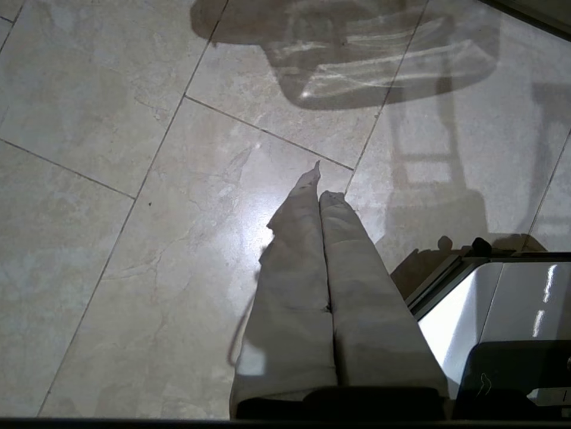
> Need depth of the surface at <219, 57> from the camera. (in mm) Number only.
714
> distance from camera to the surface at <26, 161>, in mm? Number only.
697
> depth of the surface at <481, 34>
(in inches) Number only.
28.6
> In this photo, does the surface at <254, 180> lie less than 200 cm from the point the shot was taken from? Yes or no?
Yes
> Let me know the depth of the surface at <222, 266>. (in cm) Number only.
69.5
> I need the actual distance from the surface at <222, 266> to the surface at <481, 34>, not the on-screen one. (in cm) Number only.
64.0
